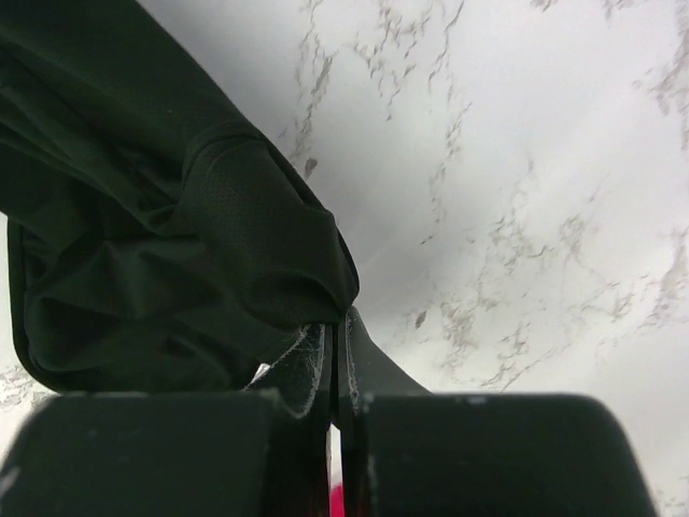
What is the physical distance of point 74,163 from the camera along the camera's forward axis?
228 mm

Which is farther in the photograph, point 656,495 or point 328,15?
point 656,495

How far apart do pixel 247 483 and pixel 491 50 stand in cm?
31.3

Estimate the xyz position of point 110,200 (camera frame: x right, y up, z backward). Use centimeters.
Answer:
(-14.8, 3.7, -26.7)

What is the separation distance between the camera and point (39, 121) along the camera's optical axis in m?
0.22

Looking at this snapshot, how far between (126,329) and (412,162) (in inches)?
8.61

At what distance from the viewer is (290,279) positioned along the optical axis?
149 mm

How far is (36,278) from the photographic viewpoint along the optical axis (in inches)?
10.67

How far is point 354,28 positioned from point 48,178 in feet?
0.71

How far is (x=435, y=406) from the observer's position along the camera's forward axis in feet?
0.11

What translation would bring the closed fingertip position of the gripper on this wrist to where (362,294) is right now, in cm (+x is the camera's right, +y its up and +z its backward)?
(1.5, -0.3, -14.1)

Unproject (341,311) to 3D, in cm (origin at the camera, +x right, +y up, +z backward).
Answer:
(0.0, -1.7, -13.7)

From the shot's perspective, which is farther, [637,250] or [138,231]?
[637,250]

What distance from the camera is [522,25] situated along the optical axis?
27.9cm

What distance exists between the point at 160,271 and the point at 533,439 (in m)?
0.27

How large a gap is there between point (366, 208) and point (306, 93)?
86 mm

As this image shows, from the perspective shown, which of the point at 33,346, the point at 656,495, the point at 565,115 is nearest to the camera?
the point at 33,346

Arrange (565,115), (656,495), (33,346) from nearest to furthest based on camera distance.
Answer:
(33,346), (565,115), (656,495)

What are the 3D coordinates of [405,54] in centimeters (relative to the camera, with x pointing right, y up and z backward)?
(4.2, 13.6, -27.8)

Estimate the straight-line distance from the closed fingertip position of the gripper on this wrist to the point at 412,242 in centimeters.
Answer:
15.2

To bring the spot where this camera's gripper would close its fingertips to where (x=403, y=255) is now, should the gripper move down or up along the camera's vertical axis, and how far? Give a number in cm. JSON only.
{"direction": "up", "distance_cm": 2.3}

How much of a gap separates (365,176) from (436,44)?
9.9 centimetres

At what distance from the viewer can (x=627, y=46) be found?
28.2 cm

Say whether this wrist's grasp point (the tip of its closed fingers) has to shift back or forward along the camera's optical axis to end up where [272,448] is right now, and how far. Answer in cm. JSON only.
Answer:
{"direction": "back", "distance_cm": 11.1}

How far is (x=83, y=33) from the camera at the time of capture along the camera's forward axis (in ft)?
0.68

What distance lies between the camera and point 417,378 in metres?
0.30

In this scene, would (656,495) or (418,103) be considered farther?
(656,495)
